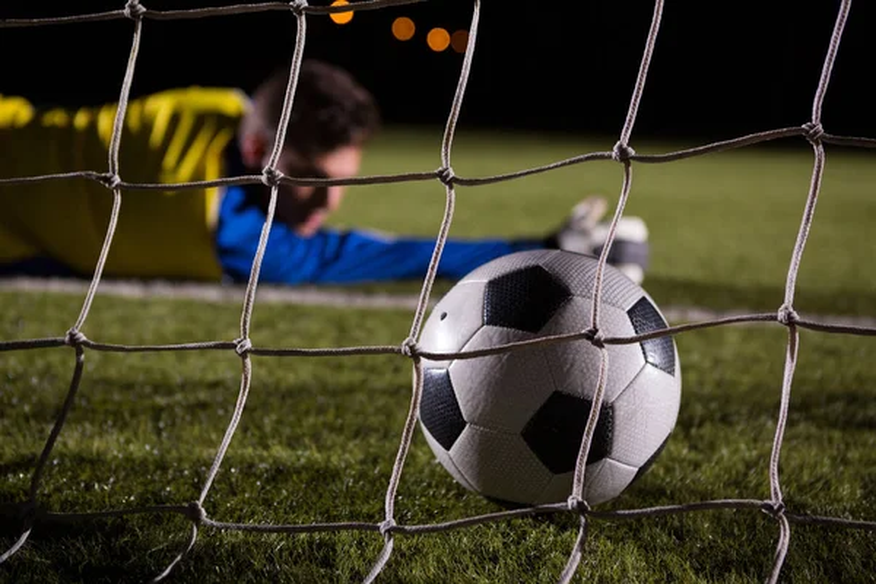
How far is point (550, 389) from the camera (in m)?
1.615
